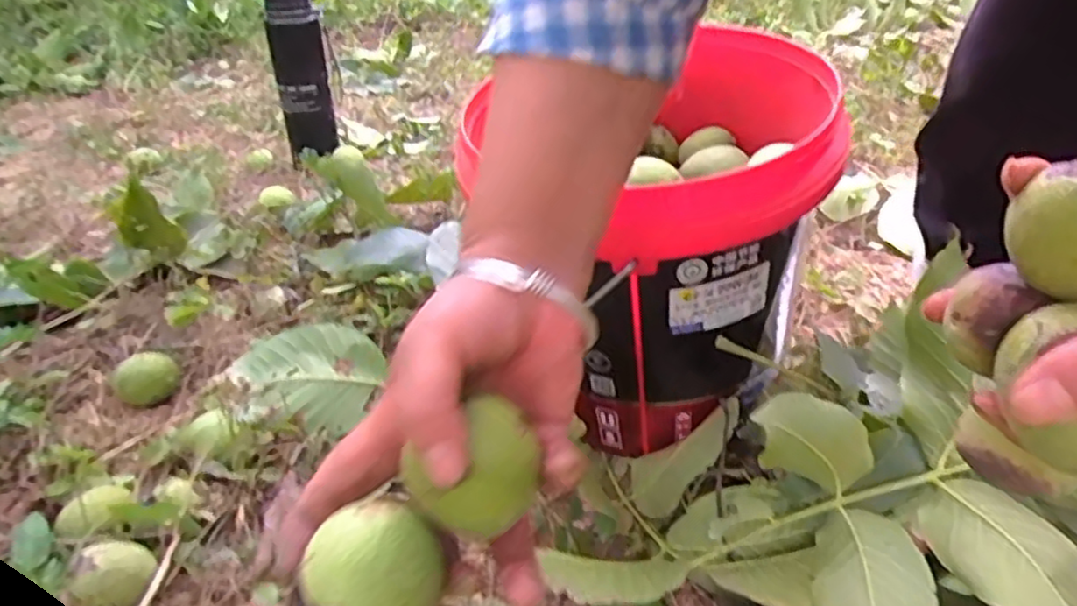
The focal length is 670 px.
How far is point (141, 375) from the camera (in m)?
0.600
